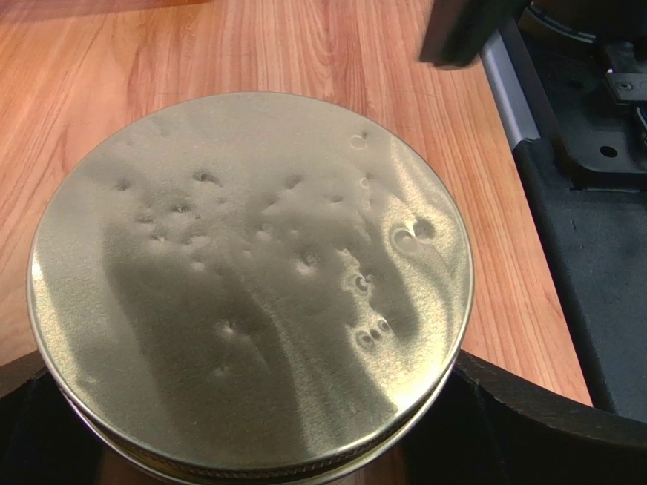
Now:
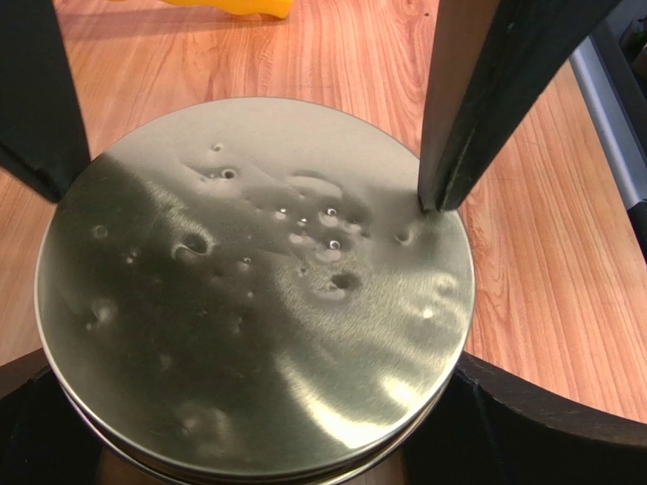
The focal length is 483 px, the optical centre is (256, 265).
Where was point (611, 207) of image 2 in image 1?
[497, 146]
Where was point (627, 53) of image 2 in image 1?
[515, 14]
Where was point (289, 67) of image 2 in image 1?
[211, 39]
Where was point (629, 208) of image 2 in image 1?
[513, 146]
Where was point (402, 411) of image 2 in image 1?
moved
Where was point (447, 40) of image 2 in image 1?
moved
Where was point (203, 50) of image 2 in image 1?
[132, 28]
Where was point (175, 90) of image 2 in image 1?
[104, 62]
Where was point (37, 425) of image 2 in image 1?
on the gripper
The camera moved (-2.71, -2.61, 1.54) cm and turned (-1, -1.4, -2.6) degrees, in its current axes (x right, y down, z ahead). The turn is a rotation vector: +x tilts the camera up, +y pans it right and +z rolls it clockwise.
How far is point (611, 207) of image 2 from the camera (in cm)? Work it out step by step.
In image 1: (497, 146)
Lens distortion: small
With the camera's turn undone = (497, 146) rotated by (1, 1.4, 2.6) degrees = (518, 147)
Parallax in x = 518 − 611 = -93 px
Pixels from centre = 518 − 256 = 262 px
Depth = (focal length × move right − pixels from centre × move ahead) ÷ parallax = (483 × (-2.71) − 262 × 1.54) ÷ (-93) = (-1308.93 − 403.48) ÷ (-93) = -1712.41 ÷ (-93) = 18.4 cm
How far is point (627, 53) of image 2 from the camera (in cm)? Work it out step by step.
In image 1: (515, 14)
Lens distortion: small
With the camera's turn undone = (515, 14) rotated by (1, 1.4, 2.6) degrees = (545, 12)
Parallax in x = 545 − 627 = -82 px
Pixels from centre = 545 − 256 = 289 px
Depth = (focal length × move right − pixels from centre × move ahead) ÷ parallax = (483 × (-2.71) − 289 × 1.54) ÷ (-82) = (-1308.93 − 445.06) ÷ (-82) = -1753.99 ÷ (-82) = 21.4 cm
